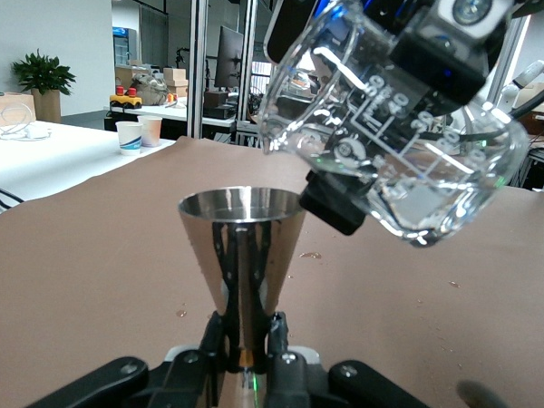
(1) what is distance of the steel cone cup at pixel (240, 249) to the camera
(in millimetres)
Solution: 110 millimetres.
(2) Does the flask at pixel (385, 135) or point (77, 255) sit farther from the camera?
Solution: Point (77, 255).
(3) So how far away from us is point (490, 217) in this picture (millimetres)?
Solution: 797 millimetres.
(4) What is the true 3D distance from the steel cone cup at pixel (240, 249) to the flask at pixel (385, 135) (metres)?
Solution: 0.070 metres.
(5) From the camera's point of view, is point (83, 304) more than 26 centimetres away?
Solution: Yes.
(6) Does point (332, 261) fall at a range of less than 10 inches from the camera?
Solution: No.
